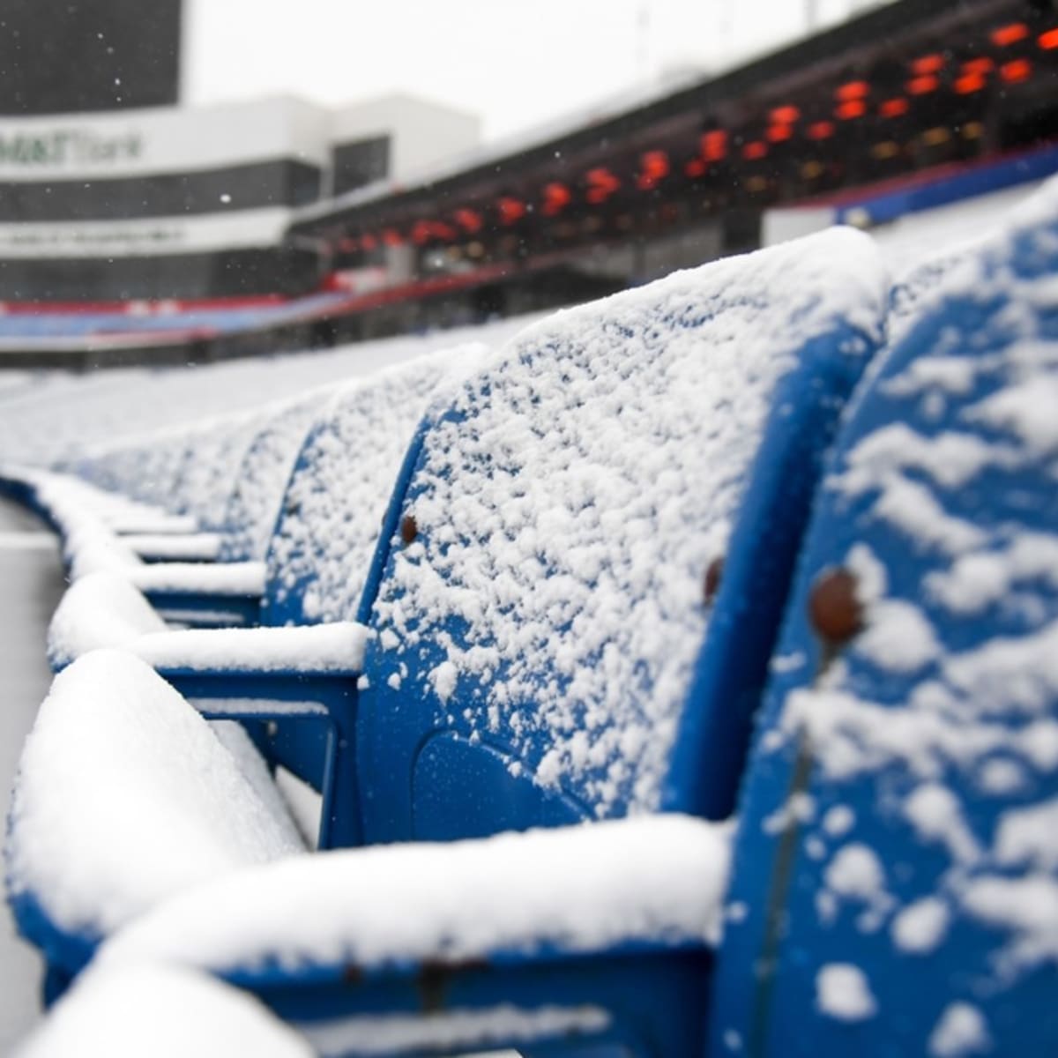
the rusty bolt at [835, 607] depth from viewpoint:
0.50 m
